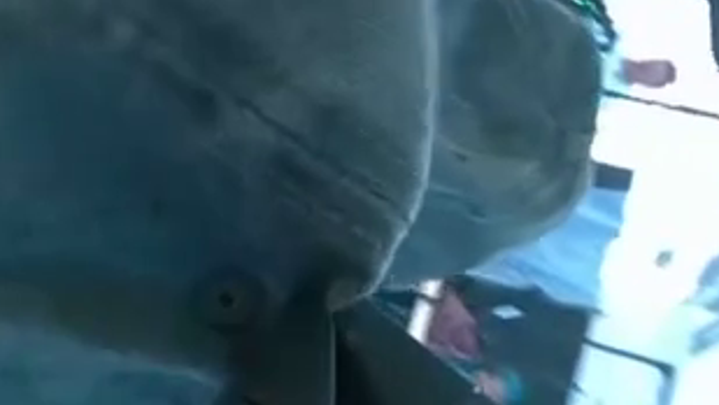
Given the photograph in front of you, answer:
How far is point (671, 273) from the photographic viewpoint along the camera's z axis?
363.7cm

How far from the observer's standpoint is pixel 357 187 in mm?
113

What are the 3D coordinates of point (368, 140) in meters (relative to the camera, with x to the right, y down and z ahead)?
(0.001, -0.009, 0.114)

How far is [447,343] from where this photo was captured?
3.54 m

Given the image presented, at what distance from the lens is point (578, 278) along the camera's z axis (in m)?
3.67

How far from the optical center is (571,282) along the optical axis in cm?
367.1

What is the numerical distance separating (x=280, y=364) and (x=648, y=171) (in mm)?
3922

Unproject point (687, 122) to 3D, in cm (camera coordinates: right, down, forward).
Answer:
(149.9, -37.2, 378.8)

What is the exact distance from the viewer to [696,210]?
368.8cm

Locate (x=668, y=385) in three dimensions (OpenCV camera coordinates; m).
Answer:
(1.317, 0.792, 3.498)

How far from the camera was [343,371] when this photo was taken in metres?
0.09

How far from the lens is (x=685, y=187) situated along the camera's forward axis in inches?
146.49

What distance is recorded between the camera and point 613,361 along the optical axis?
3545 millimetres
